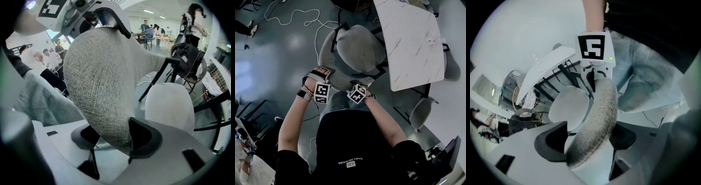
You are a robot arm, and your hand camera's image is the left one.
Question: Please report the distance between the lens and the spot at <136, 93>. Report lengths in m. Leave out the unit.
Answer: 0.831

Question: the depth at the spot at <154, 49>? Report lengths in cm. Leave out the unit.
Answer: 169.9

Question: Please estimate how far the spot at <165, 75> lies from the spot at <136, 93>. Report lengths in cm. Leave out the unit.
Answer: 72.7

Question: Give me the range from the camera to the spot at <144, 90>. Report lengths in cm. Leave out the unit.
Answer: 81.6

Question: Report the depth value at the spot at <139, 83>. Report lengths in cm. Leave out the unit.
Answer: 91.8

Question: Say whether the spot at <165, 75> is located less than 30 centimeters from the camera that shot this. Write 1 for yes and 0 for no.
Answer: 0

